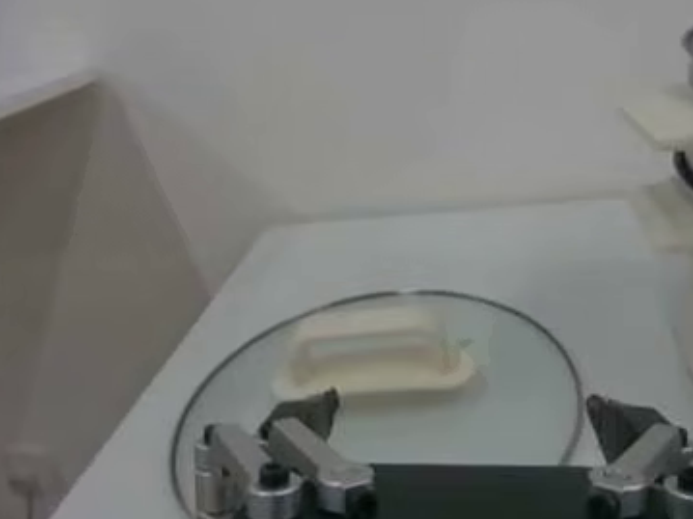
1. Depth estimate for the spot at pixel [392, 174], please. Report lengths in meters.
0.74 m, roughly.
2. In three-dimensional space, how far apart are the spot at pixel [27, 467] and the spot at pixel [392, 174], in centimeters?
They're about 83 cm apart.
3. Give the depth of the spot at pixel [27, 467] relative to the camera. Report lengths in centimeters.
About 114 cm.
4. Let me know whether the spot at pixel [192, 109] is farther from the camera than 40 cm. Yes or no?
yes
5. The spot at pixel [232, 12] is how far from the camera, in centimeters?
The depth is 71 cm.
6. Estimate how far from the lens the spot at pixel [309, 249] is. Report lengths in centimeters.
Looks like 71 cm.
